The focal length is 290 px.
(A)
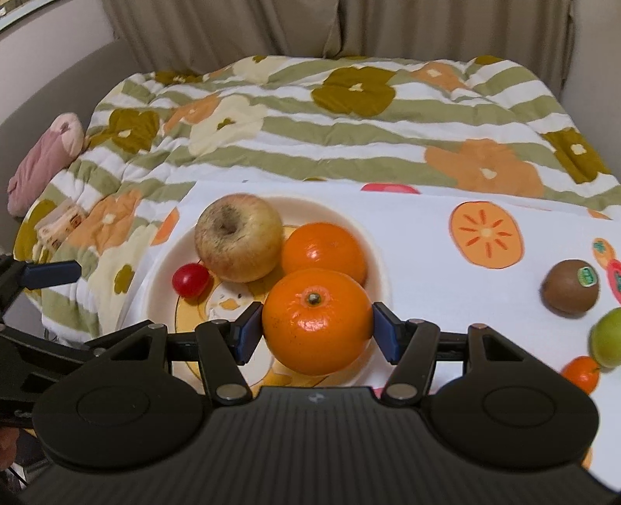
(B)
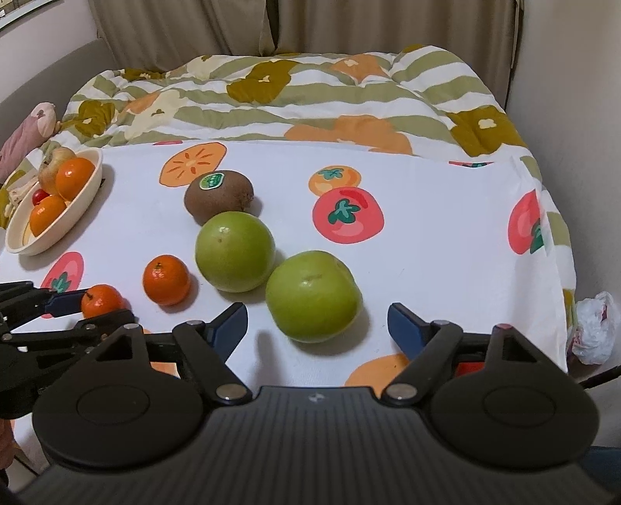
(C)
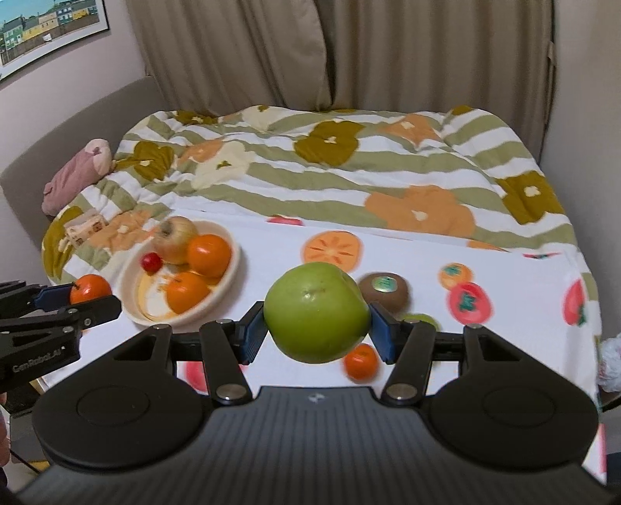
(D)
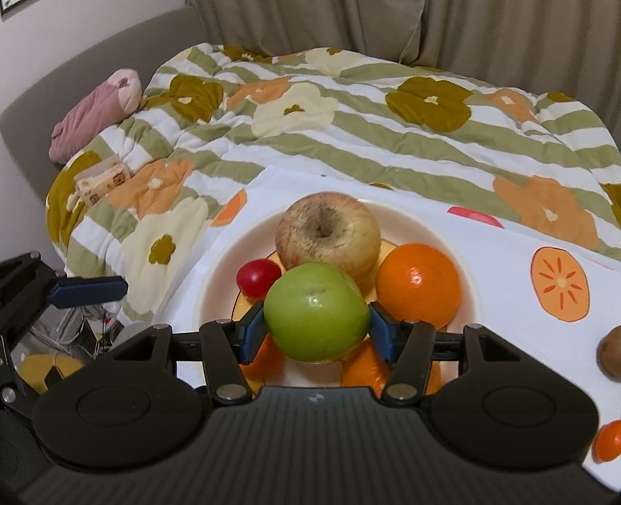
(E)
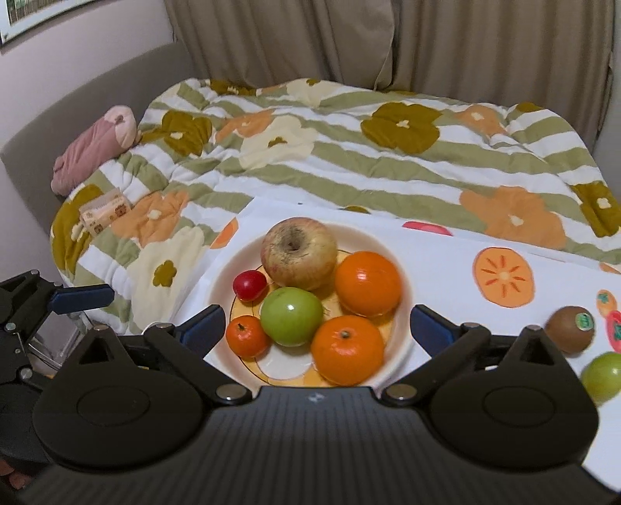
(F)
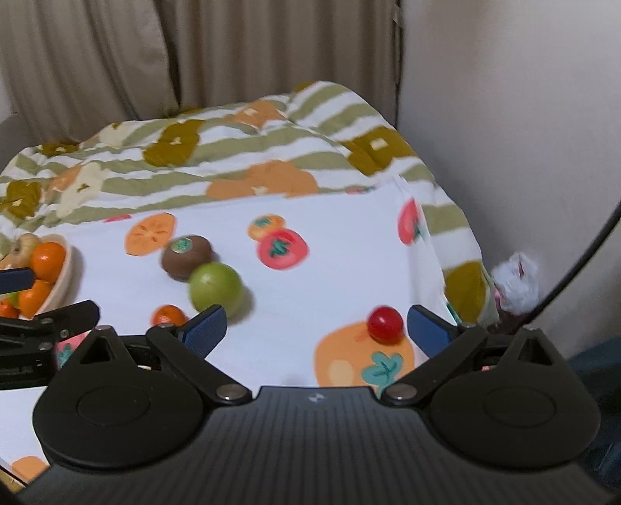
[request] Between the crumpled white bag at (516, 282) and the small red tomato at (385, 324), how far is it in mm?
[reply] 559
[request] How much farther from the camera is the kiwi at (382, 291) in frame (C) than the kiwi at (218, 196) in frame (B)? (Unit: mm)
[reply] 84
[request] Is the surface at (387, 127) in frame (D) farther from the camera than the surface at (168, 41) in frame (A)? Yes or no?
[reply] no
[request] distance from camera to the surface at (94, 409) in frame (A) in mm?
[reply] 40
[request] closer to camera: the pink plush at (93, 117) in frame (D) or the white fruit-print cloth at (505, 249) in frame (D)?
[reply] white fruit-print cloth
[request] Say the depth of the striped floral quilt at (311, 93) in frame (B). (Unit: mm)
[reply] 720
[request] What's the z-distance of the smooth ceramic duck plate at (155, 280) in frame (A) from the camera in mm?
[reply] 226
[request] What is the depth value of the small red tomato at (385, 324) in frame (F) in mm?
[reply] 239
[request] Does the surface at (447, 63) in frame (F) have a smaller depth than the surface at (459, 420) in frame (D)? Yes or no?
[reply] no
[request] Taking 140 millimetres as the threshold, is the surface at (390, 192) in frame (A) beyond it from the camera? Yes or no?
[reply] yes
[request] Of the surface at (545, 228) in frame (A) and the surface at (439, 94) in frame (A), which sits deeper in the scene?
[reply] surface at (439, 94) in frame (A)
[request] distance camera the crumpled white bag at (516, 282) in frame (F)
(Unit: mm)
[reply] 584
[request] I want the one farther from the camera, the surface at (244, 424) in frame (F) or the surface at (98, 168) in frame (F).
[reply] surface at (98, 168) in frame (F)
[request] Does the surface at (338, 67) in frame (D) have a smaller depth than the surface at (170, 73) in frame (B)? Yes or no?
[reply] yes
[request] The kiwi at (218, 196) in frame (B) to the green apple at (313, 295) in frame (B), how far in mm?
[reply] 129
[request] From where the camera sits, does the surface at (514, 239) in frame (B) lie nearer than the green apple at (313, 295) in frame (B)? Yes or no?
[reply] no
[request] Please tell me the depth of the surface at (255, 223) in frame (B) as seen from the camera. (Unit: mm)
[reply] 181
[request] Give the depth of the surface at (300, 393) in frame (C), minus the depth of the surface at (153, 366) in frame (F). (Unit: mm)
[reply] -22
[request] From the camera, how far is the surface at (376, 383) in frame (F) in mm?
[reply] 222
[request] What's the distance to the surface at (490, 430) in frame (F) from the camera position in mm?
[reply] 39
